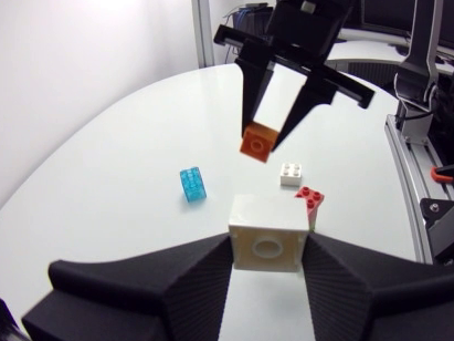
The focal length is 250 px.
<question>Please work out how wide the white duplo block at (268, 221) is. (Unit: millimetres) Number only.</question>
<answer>32</answer>
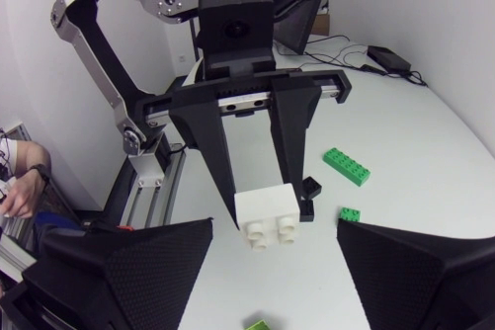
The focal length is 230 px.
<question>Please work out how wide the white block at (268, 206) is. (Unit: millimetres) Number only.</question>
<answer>31</answer>
